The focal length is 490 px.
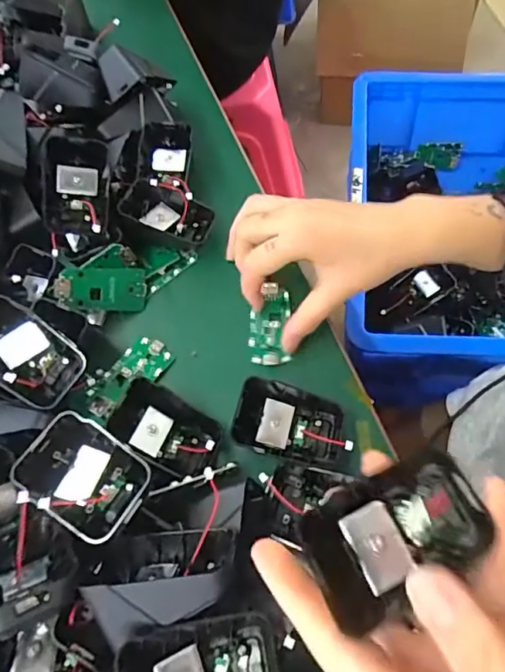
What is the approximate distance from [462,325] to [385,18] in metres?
0.90

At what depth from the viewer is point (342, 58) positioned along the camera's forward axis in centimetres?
110.3

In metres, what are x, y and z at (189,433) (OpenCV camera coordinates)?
(-0.040, 0.062, 0.339)

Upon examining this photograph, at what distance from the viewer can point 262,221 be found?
0.34 meters

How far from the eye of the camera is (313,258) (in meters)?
0.33

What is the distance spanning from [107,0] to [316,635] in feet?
2.15

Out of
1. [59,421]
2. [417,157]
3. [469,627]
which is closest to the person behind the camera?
[469,627]

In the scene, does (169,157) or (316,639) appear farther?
(169,157)

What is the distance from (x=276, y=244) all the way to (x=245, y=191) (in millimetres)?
116

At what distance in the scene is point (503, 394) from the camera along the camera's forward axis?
418mm

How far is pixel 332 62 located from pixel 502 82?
0.64 meters

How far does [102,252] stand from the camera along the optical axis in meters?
0.36

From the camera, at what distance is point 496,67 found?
5.013ft

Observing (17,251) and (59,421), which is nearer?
(59,421)

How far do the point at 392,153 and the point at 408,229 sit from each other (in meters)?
0.46

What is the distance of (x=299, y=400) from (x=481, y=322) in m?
0.33

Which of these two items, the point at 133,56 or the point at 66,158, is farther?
the point at 133,56

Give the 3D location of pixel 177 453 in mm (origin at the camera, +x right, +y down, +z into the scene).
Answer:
(-46, 71, 326)

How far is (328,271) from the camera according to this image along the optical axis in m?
0.33

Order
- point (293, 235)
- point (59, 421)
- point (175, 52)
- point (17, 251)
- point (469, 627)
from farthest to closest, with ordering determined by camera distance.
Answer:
point (175, 52), point (17, 251), point (293, 235), point (59, 421), point (469, 627)

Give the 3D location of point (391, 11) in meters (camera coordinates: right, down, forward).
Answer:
(0.320, -0.750, 1.033)

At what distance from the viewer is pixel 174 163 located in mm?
420

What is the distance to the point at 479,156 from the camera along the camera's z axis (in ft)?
2.28
